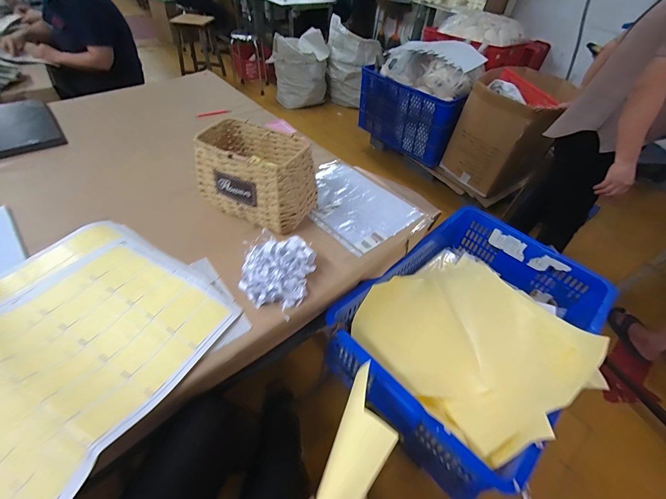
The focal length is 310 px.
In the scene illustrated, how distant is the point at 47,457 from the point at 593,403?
5.386 feet

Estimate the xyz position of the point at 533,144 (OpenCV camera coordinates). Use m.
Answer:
(0.970, -0.507, 1.491)

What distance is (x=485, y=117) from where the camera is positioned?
1.55 metres

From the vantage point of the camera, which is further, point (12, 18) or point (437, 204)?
point (437, 204)

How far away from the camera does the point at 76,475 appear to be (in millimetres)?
360

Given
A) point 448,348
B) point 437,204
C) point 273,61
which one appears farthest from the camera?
point 273,61

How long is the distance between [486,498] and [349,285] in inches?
34.95

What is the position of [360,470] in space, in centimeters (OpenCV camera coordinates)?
(3.3, 26.7, 37.3)

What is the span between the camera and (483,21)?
177.3 centimetres

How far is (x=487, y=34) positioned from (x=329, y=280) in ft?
6.42

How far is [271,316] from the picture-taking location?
0.55 metres

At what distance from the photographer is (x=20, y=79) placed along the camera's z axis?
3.531ft

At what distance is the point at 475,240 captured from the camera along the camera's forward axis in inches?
37.01

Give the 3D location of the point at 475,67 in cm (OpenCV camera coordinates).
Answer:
(73.3, -93.9, 158.5)

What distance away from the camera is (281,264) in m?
0.56

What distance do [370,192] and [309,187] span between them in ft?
0.66

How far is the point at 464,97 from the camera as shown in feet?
5.30

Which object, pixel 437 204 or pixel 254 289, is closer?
pixel 254 289

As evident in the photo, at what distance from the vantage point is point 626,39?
982 mm

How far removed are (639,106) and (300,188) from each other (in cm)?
106.4

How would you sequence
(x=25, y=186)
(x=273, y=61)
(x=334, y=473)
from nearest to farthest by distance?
(x=334, y=473)
(x=25, y=186)
(x=273, y=61)

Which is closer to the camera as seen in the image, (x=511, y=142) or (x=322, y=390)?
(x=322, y=390)

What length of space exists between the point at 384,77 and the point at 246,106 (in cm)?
111.3
